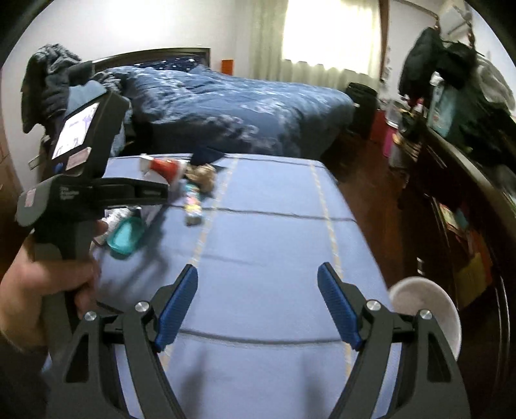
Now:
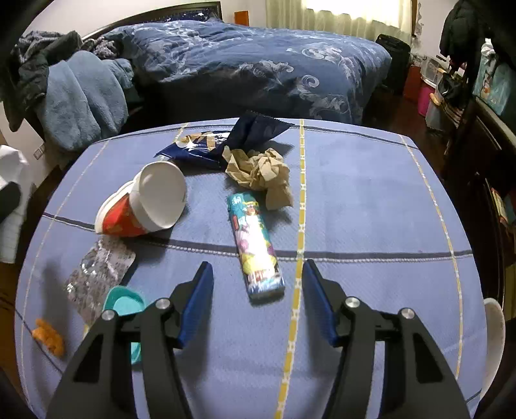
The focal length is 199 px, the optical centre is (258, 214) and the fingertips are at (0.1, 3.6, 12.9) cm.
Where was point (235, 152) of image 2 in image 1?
[191, 166]
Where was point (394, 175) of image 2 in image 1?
[290, 181]
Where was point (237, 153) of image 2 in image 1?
[192, 166]
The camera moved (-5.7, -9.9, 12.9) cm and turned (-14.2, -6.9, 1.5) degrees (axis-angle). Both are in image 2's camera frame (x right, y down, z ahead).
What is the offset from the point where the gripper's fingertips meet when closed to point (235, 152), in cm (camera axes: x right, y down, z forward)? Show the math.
In image 1: (191, 166)
Lens distortion: too large to triangulate
Estimated depth ~ 16.0 cm
Right of the camera ~ -2.0 cm
Down from the camera ~ -5.2 cm
Offset = (right, down, depth) - fingertips = (-2.0, -5.2, 16.0) - (0.1, 3.6, 12.9) = (-2.1, -8.8, 3.1) cm
Is that point where the fingertips would close? no
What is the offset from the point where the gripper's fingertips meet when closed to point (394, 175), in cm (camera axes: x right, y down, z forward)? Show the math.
In image 1: (290, 181)
Lens distortion: too large to triangulate
Estimated depth ~ 17.6 cm
Right of the camera ~ 14.7 cm
Down from the camera ~ -4.2 cm
Offset = (right, down, depth) - fingertips = (14.7, -4.2, 17.6) - (0.1, 3.6, 12.9) = (14.6, -7.8, 4.7) cm
Is that point where the fingertips would close? no
